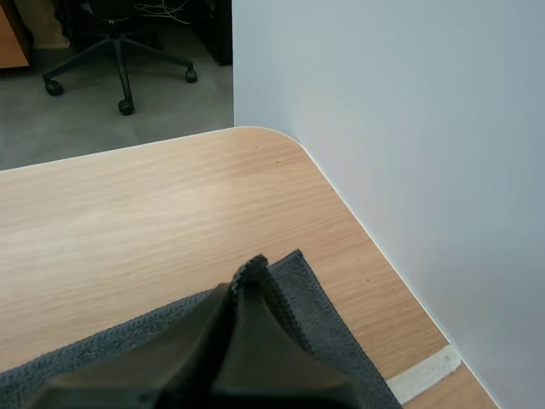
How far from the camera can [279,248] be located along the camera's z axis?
20.3cm

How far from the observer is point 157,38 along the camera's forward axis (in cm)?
171.3

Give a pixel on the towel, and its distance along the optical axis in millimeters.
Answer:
(332, 341), 165 millimeters

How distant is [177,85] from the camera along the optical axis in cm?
154.9

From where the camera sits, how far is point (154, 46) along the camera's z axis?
5.601ft

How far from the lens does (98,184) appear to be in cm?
22.1

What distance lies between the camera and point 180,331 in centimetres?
7.7

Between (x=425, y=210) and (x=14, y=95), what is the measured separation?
176.7 centimetres

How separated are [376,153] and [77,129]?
1406 mm

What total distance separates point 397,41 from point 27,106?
1.653m

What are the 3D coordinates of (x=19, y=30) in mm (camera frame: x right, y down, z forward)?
(-1131, -779, 1441)

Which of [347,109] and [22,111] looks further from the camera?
[22,111]

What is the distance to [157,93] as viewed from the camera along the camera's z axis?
58.89 inches

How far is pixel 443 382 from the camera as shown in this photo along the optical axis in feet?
0.533

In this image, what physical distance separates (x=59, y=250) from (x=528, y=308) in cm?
23.0

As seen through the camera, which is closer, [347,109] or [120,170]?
[347,109]

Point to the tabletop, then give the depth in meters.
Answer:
[170,213], 0.211 meters

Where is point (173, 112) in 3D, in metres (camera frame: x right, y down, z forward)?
(-0.443, -0.406, 1.412)

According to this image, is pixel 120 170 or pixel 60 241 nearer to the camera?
pixel 60 241

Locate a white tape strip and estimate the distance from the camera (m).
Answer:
(426,375), 0.163 m
